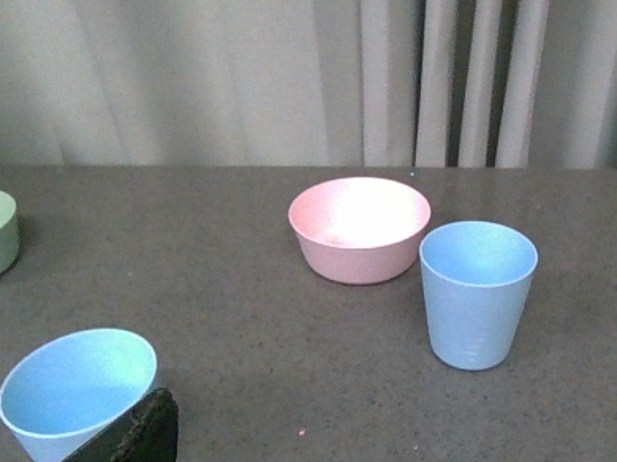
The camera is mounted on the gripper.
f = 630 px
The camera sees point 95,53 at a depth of 70.0 cm.
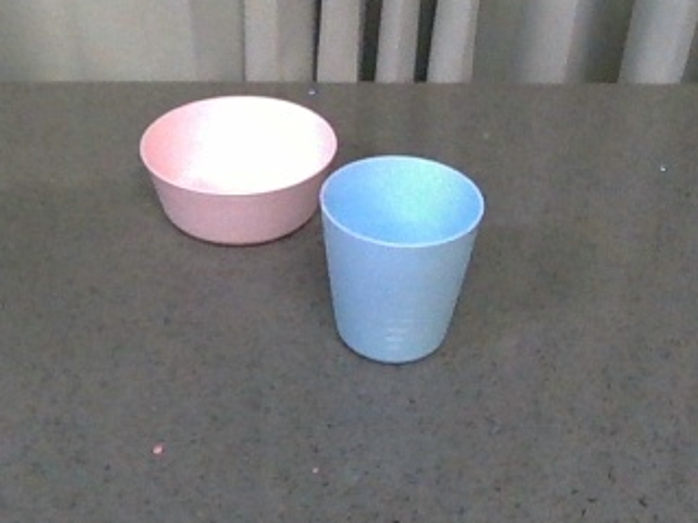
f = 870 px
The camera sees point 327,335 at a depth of 46.0 cm.
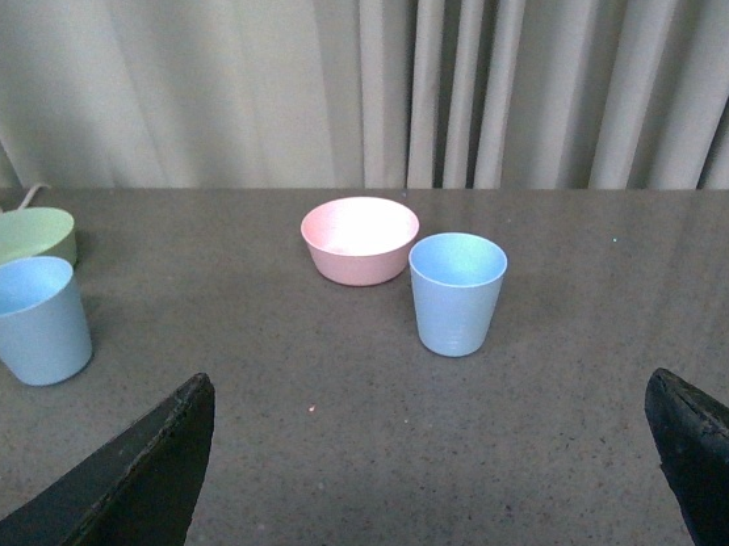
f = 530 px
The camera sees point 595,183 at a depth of 71.6 cm.
